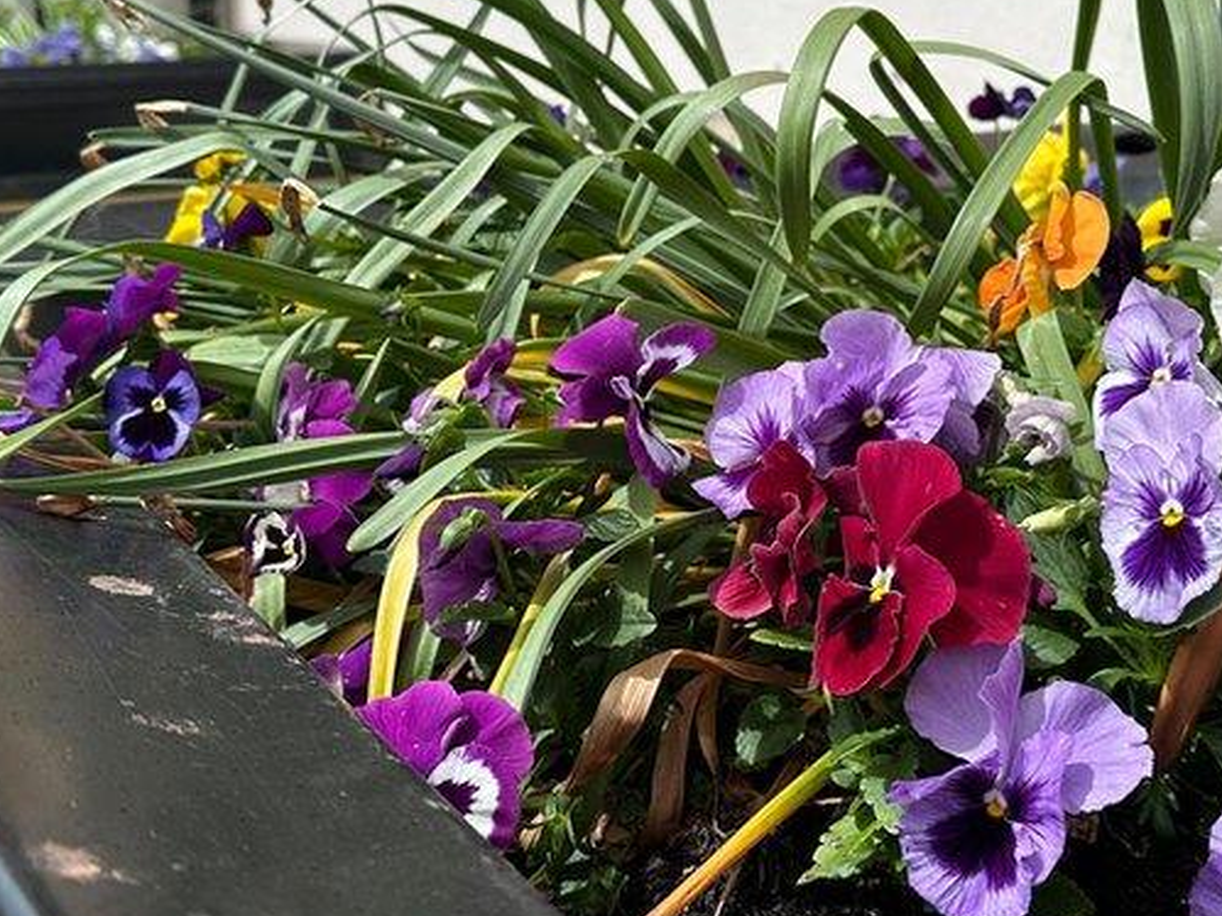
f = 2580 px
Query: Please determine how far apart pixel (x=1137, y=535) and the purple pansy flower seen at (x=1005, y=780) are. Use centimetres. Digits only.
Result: 8.3
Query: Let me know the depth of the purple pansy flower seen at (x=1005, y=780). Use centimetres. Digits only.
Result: 68.7
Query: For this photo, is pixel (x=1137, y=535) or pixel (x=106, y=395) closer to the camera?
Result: pixel (x=1137, y=535)
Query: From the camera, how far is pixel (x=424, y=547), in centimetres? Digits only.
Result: 78.3
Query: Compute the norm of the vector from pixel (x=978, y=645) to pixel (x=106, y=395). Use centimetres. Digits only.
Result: 33.8
